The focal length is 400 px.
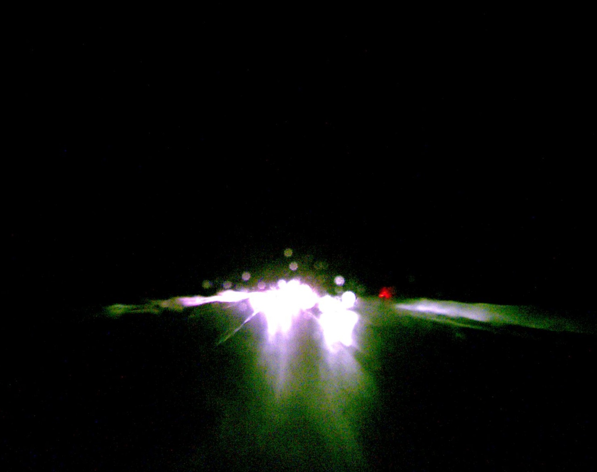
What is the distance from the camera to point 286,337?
13419 millimetres

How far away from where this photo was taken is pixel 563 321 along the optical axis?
10.2 meters

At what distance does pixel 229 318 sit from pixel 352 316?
295 inches

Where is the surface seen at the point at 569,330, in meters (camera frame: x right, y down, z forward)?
(6.64, 2.32, 9.95)

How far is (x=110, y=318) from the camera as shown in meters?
20.1

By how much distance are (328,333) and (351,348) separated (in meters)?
3.88

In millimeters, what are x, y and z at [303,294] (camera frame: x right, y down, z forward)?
(1016, 11009, 74943)

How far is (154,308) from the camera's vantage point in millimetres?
27420

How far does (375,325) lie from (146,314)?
1660 cm

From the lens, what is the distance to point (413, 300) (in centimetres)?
2184

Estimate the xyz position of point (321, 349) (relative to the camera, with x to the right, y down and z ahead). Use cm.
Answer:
(64, 307, 1059)

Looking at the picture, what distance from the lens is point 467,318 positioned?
15.2m

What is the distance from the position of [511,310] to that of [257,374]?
29.4 ft

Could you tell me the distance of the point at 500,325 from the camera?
13102 mm

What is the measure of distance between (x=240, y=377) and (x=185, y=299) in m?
30.6

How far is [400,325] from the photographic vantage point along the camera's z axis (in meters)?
17.0

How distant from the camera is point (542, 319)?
11.1 metres

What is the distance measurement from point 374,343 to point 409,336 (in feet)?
6.21
